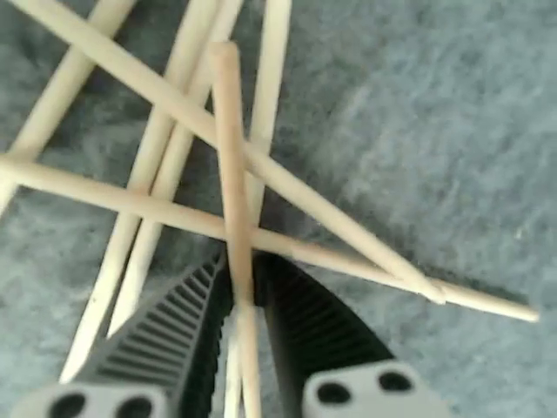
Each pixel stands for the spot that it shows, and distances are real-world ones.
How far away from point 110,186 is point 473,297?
0.371 ft

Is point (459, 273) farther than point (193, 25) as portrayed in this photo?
Yes

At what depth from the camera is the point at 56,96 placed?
0.096 meters

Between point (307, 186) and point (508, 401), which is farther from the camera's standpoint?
point (508, 401)

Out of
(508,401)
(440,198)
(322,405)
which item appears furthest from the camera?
(508,401)

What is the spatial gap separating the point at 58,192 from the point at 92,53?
38 millimetres

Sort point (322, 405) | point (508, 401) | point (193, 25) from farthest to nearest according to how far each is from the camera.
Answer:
point (508, 401), point (193, 25), point (322, 405)

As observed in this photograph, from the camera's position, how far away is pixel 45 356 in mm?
133

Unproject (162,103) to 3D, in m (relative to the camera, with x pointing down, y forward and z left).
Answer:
(-0.026, 0.095, 0.028)

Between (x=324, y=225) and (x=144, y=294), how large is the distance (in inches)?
2.41

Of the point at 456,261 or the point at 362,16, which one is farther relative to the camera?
the point at 456,261

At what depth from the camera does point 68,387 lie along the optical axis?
73 millimetres

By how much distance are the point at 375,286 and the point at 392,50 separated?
0.228 ft

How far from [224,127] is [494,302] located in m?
0.100

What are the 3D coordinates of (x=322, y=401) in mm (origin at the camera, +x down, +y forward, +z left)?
(35, 73, -8)

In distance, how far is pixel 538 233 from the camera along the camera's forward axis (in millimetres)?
117

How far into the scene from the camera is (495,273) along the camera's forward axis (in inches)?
4.84

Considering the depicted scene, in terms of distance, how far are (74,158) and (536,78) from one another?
0.120 meters

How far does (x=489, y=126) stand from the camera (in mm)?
103

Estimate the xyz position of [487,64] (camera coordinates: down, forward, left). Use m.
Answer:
(-0.035, 0.095, -0.051)

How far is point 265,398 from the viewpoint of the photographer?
0.146 metres

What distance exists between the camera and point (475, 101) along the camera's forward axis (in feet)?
0.325

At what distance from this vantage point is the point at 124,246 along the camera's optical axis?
11.3 centimetres
